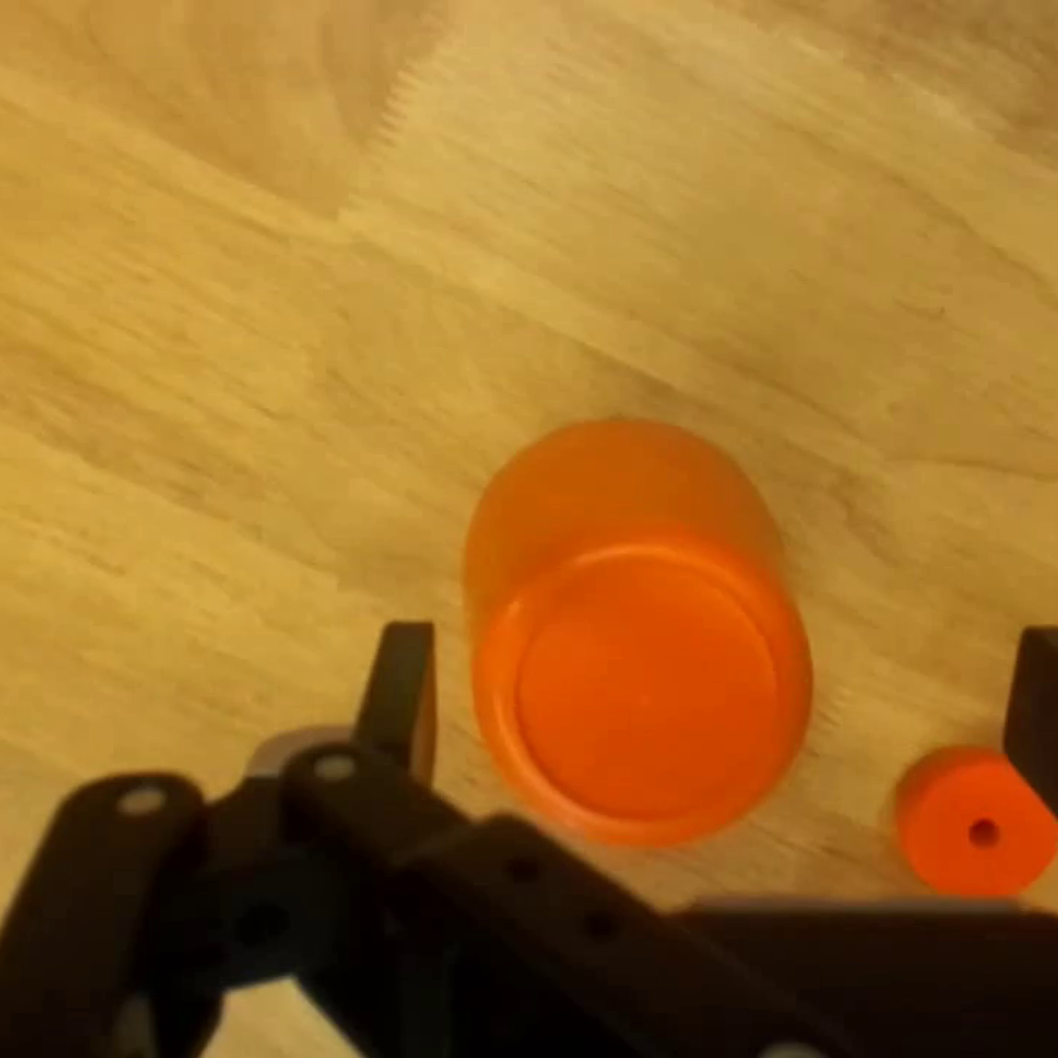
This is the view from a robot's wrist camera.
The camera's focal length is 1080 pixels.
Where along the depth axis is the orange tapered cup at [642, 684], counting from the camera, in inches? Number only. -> 6.9
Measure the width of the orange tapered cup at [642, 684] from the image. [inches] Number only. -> 2.1
